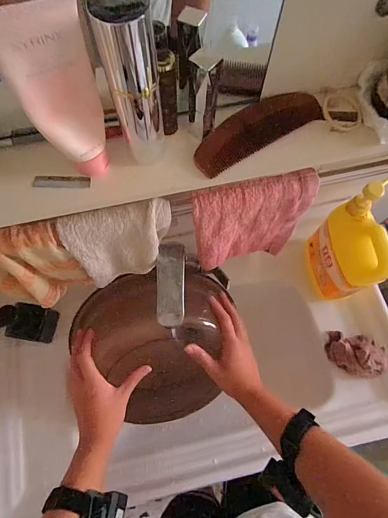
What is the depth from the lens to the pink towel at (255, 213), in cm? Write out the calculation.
Opposite edges: (193, 219), (318, 190)
Real span across the view ≈ 20.0 cm
Apparent span = √((318 - 193)² + (219 - 190)²) = 128 px
Focal length ≈ 300 px
Depth = focal length · real span / apparent span = 300 · 20.0 / 128 = 46.9 cm
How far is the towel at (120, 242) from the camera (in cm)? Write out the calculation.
Opposite edges: (59, 238), (171, 214)
Real span across the view ≈ 16.2 cm
Apparent span = √((171 - 59)² + (238 - 214)²) = 115 px
Depth = focal length · real span / apparent span = 300 · 16.2 / 115 = 42.3 cm
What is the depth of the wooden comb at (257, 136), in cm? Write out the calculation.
Opposite edges: (194, 161), (314, 97)
Real span across the view ≈ 14.7 cm
Apparent span = √((314 - 194)² + (161 - 97)²) = 136 px
Depth = focal length · real span / apparent span = 300 · 14.7 / 136 = 32.4 cm
